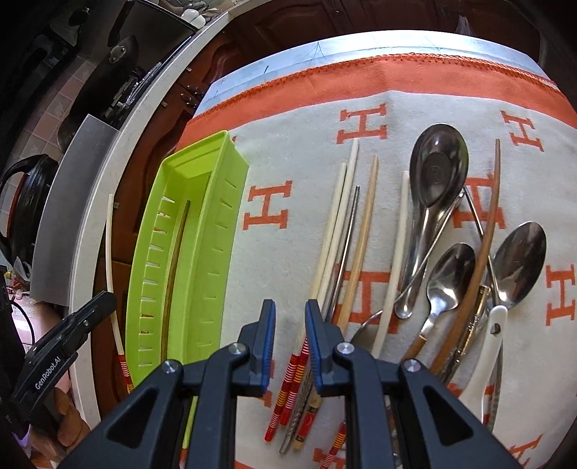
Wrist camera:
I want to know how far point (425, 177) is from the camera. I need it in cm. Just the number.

12.0

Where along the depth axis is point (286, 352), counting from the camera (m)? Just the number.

0.153

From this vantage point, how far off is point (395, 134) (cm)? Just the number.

15.3

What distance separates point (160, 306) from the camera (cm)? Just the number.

22.8

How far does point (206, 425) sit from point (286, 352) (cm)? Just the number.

11.8

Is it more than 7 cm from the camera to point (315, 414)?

Yes

